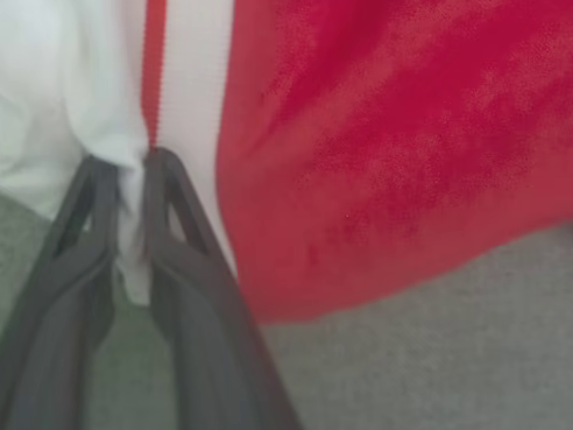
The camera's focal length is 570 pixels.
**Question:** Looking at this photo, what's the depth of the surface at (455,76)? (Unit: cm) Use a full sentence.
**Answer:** From the viewpoint of this photo, the surface at (455,76) is 11.4 centimeters away.

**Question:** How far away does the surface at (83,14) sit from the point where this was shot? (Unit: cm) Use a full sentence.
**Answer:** Looking through the camera, the surface at (83,14) is about 8.9 centimeters away.

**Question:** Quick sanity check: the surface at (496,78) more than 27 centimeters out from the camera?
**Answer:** no

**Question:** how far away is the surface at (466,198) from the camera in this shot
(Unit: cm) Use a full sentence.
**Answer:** The surface at (466,198) is at a depth of 11.6 centimeters.

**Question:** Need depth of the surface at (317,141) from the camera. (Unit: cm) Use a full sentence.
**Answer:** Relative to the camera, the surface at (317,141) sits at a depth of 10.9 centimeters.

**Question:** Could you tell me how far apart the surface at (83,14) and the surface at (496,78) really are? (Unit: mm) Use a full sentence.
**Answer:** The actual distance between the surface at (83,14) and the surface at (496,78) is close to 78 millimeters.

